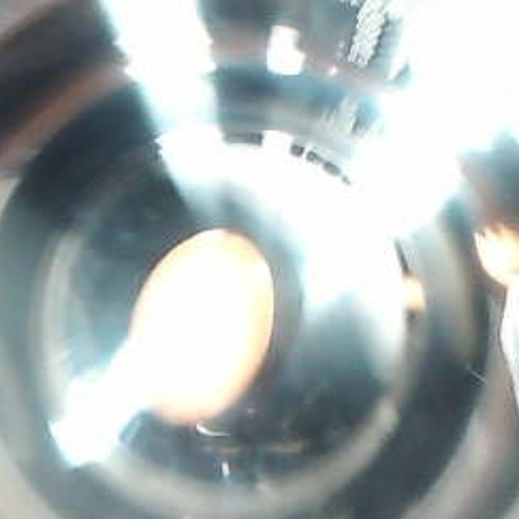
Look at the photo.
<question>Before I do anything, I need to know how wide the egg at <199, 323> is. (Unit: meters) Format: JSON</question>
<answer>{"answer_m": 0.050}</answer>
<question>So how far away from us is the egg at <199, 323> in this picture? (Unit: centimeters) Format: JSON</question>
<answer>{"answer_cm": 34.0}</answer>
